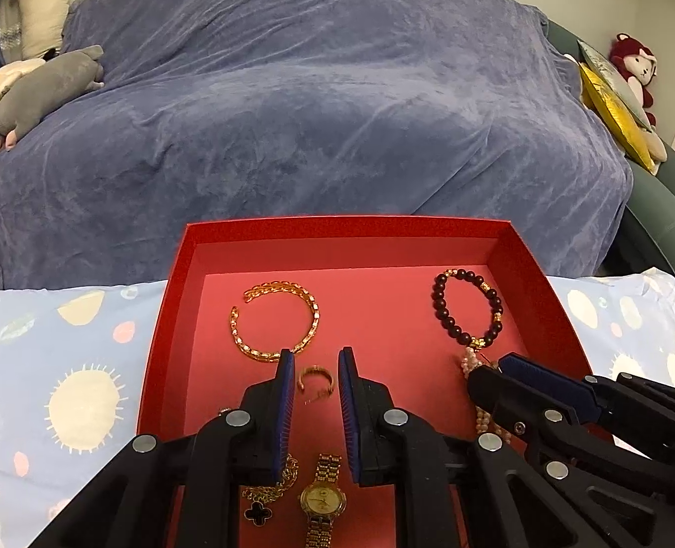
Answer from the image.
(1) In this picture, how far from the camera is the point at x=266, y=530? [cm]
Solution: 11.2 cm
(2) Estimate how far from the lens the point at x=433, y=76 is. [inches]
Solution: 27.9 in
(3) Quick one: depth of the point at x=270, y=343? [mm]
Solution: 185 mm
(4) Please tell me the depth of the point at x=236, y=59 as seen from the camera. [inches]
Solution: 26.7 in
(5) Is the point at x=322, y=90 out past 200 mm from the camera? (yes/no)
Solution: Yes
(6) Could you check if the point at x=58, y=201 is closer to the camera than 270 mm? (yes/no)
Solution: No
